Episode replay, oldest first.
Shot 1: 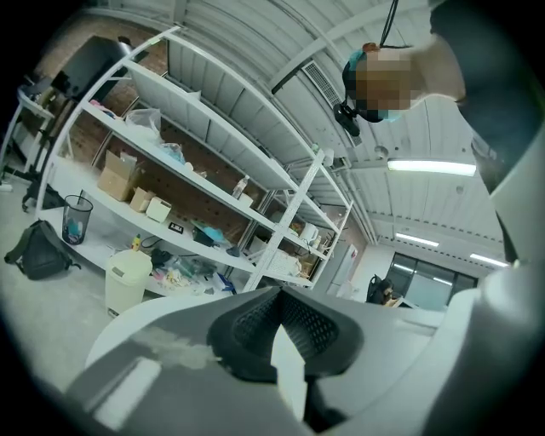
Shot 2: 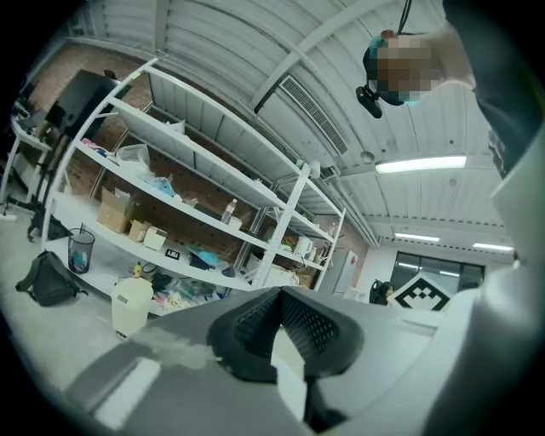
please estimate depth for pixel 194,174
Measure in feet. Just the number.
4.1

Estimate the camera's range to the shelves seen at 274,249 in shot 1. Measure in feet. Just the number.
3.7

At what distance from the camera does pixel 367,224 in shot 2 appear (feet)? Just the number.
9.5

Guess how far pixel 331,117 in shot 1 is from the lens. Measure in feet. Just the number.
4.2

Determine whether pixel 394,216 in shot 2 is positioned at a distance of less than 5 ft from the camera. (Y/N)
N

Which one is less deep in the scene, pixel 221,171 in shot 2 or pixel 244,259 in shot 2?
pixel 221,171 in shot 2

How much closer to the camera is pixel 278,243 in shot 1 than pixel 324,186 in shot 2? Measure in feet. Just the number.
3.9

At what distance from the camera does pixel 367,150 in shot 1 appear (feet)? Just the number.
5.4

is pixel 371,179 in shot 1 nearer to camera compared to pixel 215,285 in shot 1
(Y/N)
N

